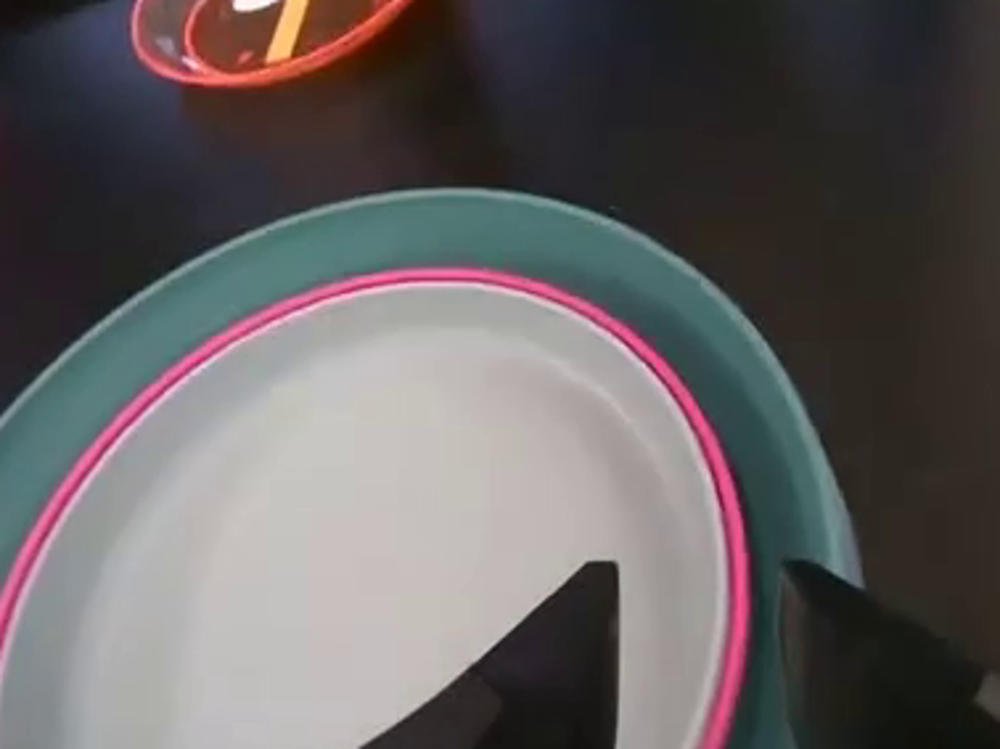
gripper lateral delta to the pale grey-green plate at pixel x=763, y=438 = right 25 millimeters
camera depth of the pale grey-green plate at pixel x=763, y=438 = 206 millimeters
